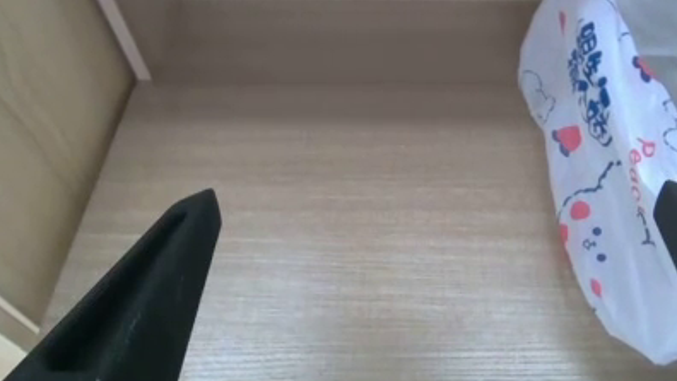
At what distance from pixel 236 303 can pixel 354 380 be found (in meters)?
0.109

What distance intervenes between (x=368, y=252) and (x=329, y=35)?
0.909 feet

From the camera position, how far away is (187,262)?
4.26 inches

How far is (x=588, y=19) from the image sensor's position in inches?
16.97

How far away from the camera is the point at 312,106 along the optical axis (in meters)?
0.562

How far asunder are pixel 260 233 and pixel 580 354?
0.869 ft

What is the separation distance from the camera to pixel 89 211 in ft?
1.645

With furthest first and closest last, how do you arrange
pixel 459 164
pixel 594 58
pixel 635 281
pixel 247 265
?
1. pixel 459 164
2. pixel 247 265
3. pixel 594 58
4. pixel 635 281

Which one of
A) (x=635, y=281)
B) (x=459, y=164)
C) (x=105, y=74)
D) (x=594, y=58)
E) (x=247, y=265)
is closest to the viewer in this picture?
(x=635, y=281)

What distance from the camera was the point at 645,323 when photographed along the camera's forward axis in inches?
13.75

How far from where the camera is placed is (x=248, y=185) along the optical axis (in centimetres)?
50.7

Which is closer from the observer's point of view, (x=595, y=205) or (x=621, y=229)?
(x=621, y=229)

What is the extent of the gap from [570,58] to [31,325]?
47.9 cm

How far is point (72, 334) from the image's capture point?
8.8 centimetres

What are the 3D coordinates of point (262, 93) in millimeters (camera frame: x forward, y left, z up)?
(578, 75, 95)

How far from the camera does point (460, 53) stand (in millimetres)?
600

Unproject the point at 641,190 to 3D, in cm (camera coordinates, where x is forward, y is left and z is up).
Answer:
(33.6, -18.4, 0.0)

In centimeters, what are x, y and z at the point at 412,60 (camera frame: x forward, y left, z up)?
(59.6, -7.6, 13.3)

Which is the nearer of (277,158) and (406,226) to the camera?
(406,226)

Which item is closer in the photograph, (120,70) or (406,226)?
(406,226)

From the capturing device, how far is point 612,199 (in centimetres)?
38.0

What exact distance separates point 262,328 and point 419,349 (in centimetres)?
11.7

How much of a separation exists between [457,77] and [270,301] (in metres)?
0.297
